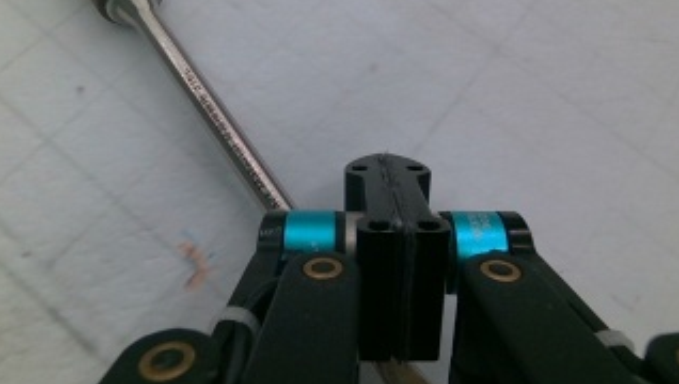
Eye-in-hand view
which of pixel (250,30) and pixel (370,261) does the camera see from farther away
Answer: Pixel (250,30).
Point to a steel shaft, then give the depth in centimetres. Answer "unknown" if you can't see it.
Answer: (208,92), 11.3 cm
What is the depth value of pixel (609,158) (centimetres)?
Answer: 12.4 cm.
